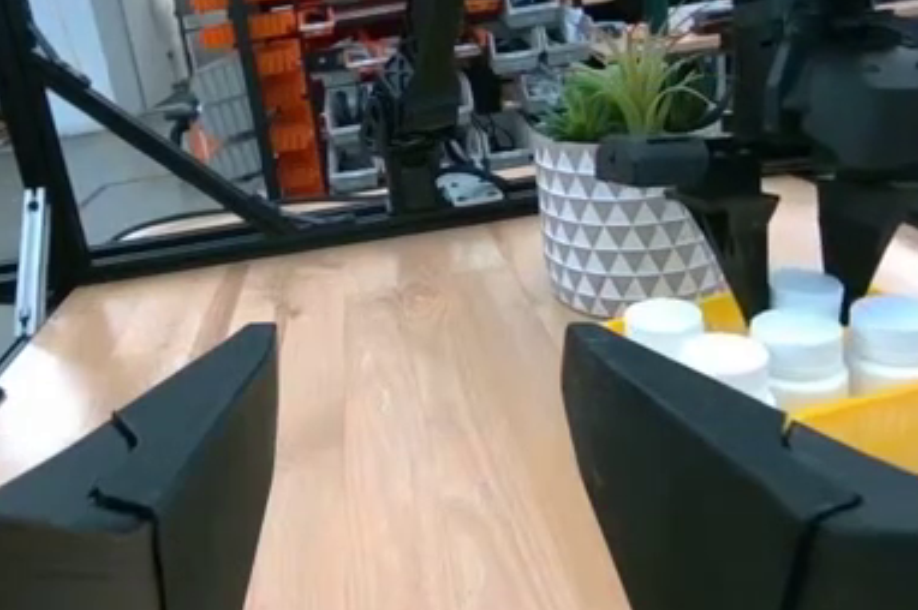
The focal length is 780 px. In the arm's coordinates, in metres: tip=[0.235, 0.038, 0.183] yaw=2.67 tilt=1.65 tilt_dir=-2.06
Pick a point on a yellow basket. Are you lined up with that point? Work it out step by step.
Yellow basket: pixel (911, 423)
Where the gripper would land if lowered straight down: below the image
Error right in the image ≈ 0.199 m
Error up in the image ≈ 0.184 m
Image right, in the arm's axes = (cos(yaw), sin(yaw)) = (cos(2.67), sin(2.67)) = (-0.891, 0.454)
Image up, in the arm's axes = (-sin(yaw), cos(yaw)) = (-0.454, -0.891)
Move = error right × image right + error up × image up = 0.199 × (-0.891, 0.454) + 0.184 × (-0.454, -0.891) = (-0.261, -0.074) m
Target = tip + move = (0.235, 0.038) + (-0.261, -0.074) = (-0.026, -0.036) m
Length of the move = √((-0.261)² + (-0.074)²) = 0.271 m
Lined up (within 0.02 m)? 0.271 ≥ 0.02, so no
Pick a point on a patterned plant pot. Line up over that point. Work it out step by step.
Patterned plant pot: pixel (623, 243)
Where the gripper would land if lowered straight down: below the image
Error right in the image ≈ 0.149 m
Error up in the image ≈ 0.388 m
Image right, in the arm's axes = (cos(yaw), sin(yaw)) = (cos(2.67), sin(2.67)) = (-0.891, 0.454)
Image up, in the arm's axes = (-sin(yaw), cos(yaw)) = (-0.454, -0.891)
Move = error right × image right + error up × image up = 0.149 × (-0.891, 0.454) + 0.388 × (-0.454, -0.891) = (-0.309, -0.278) m
Target = tip + move = (0.235, 0.038) + (-0.309, -0.278) = (-0.074, -0.240) m
Length of the move = √((-0.309)² + (-0.278)²) = 0.416 m
Lined up to begin with (within 0.02 m)? 0.416 ≥ 0.02, so no
